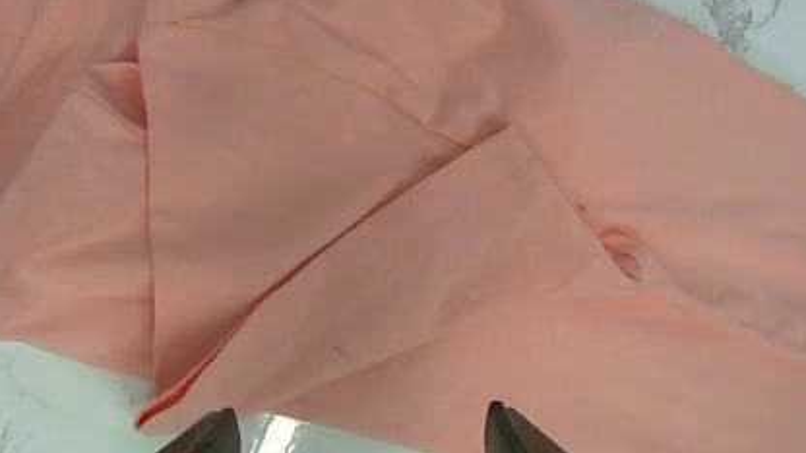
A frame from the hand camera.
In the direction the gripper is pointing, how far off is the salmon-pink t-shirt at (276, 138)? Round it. 16 cm in the pointing direction.
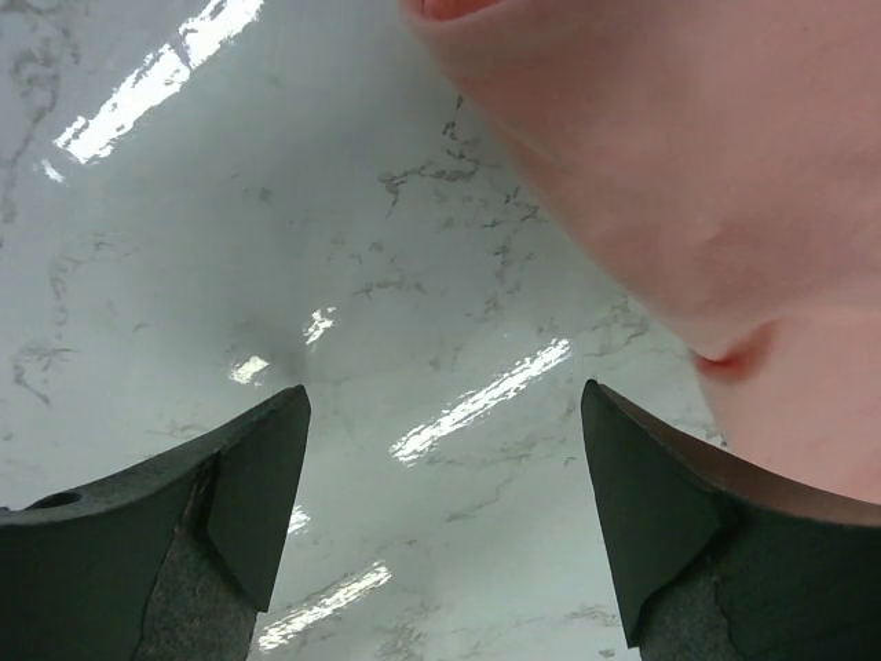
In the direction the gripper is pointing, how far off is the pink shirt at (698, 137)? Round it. 4 cm in the pointing direction.
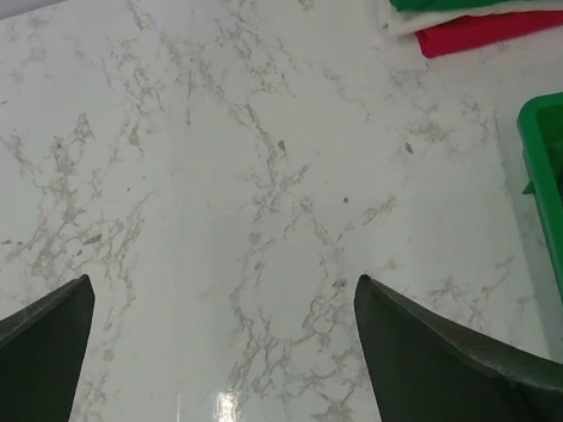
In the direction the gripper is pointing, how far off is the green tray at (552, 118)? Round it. 23 cm in the pointing direction.
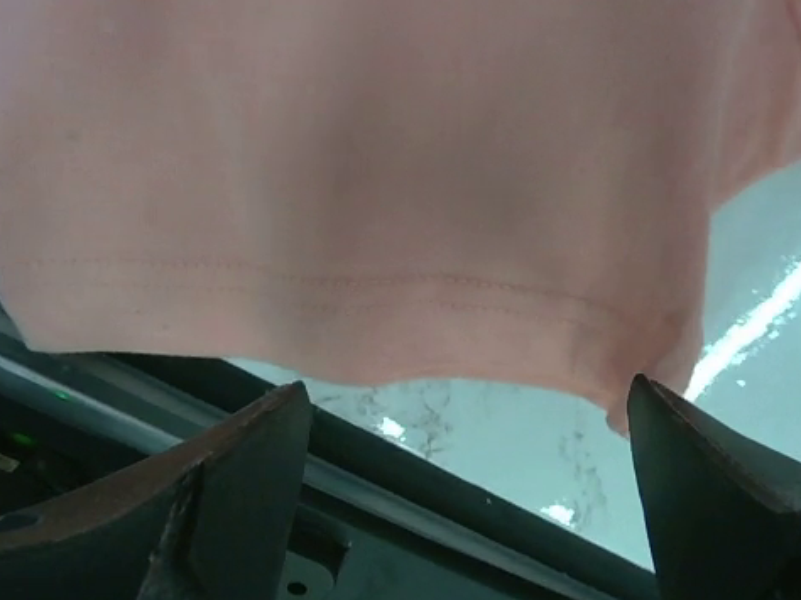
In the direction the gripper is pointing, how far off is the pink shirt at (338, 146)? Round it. 4 cm in the pointing direction.
